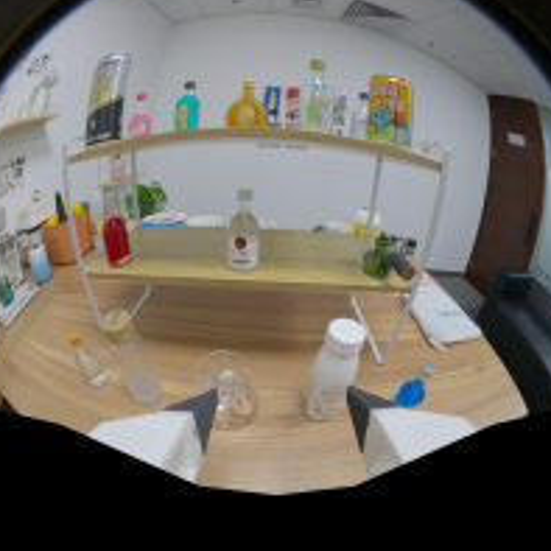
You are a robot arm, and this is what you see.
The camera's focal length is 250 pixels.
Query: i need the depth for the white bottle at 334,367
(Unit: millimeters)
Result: 233
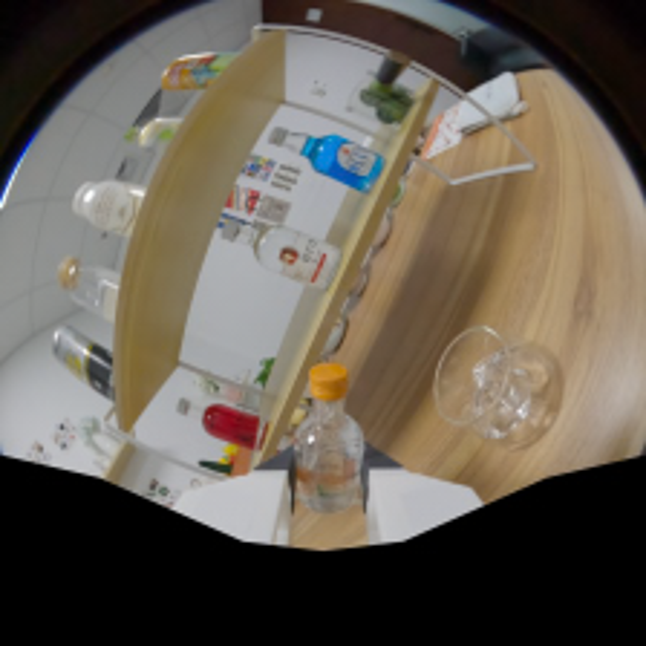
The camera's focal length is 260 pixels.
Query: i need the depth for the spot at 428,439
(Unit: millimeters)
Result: 235
